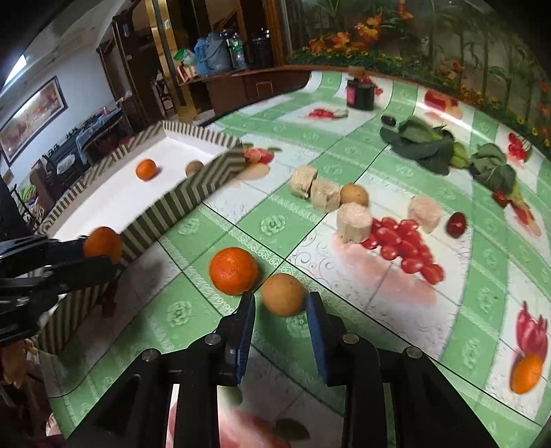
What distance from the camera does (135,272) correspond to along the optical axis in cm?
16.6

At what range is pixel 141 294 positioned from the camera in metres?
0.15

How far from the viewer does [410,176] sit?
199 millimetres

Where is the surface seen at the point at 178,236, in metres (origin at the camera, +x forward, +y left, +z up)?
(0.186, 0.094, 0.008)

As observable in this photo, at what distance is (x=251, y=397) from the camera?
0.332ft

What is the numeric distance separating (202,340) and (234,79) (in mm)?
1539

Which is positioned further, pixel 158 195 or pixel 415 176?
pixel 158 195

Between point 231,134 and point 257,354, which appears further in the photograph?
point 231,134

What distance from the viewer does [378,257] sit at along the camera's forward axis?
0.15 m

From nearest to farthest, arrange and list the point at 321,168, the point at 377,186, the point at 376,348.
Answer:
the point at 376,348 < the point at 377,186 < the point at 321,168

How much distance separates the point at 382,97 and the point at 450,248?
407 millimetres

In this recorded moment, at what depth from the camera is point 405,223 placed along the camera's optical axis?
16.3cm

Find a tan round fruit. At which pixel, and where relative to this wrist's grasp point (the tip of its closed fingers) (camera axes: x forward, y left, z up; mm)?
(283, 295), offset (-15, -2, 9)

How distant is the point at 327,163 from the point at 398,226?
0.363 ft

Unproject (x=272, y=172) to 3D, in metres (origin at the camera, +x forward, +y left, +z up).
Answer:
(0.225, 0.005, 0.080)

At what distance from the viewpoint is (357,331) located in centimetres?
12.0

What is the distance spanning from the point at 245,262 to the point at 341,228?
0.249 ft

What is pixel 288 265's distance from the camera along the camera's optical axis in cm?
15.5
